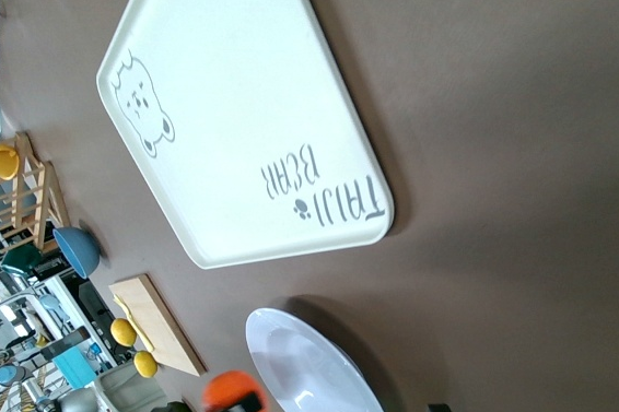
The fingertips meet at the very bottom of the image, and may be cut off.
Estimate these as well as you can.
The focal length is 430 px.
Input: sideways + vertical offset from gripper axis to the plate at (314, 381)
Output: 0.6 cm to the left, 13.3 cm down
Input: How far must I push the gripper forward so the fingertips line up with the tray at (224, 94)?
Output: 22.4 cm
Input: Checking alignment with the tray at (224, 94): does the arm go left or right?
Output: left
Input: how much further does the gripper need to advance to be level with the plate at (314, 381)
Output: 34.0 cm
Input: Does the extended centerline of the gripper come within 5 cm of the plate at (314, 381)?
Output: no
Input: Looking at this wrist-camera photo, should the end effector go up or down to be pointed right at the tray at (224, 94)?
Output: up
